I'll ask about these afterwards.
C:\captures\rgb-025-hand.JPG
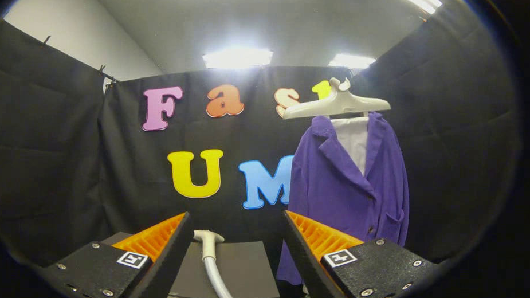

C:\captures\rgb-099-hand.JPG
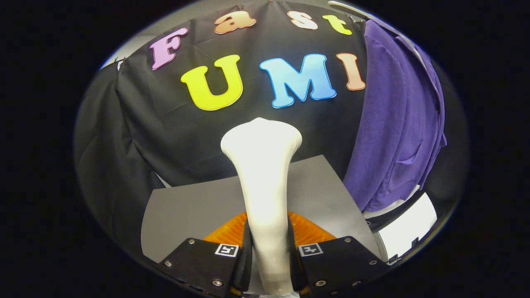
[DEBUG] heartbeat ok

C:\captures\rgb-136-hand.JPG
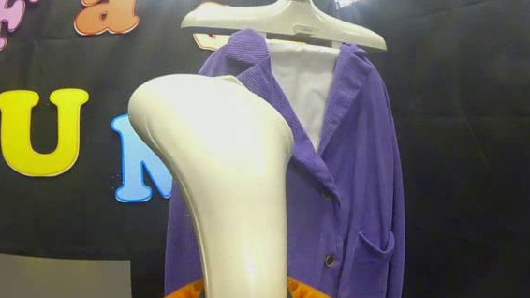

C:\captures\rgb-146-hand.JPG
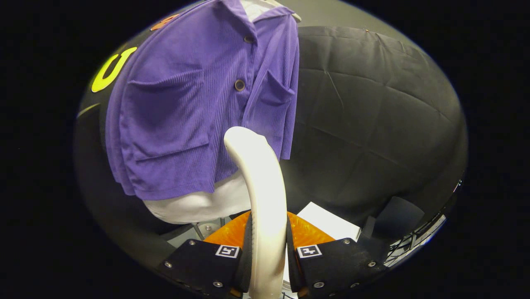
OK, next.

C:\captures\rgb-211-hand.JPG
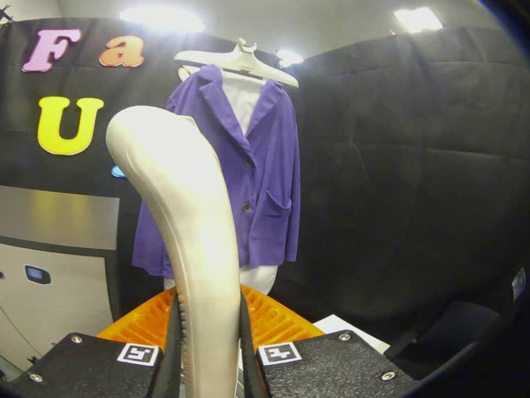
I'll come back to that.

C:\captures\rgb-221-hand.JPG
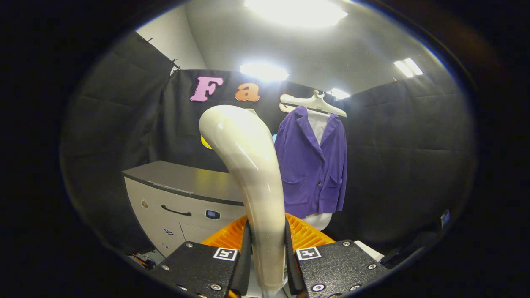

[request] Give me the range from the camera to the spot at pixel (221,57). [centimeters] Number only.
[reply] 183.9
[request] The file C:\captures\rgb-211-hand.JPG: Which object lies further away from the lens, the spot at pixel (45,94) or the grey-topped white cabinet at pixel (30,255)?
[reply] spot at pixel (45,94)
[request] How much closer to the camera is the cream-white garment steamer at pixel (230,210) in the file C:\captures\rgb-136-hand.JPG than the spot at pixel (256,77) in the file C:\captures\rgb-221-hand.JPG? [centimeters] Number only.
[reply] 72.0
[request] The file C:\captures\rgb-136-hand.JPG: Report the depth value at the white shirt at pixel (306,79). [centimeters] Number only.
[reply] 47.2
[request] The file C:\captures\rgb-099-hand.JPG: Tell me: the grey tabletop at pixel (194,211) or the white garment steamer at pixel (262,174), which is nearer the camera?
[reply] white garment steamer
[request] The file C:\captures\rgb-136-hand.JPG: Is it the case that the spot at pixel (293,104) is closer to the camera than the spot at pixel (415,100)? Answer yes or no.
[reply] yes
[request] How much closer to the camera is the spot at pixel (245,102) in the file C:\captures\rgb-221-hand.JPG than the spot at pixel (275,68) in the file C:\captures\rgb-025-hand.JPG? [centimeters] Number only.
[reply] 36.5
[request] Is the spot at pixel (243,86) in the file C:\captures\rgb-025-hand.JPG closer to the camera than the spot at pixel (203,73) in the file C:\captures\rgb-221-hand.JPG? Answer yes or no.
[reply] no
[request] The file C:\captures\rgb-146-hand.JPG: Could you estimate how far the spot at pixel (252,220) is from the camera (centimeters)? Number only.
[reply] 10.8
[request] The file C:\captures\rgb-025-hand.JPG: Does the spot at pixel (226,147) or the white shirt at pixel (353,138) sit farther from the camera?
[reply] spot at pixel (226,147)
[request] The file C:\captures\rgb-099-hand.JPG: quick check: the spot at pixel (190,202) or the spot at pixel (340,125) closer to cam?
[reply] spot at pixel (190,202)
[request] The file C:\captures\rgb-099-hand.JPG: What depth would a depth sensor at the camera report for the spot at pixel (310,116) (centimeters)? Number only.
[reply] 68.1
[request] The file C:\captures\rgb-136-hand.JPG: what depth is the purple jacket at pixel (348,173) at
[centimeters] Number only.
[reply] 47.1
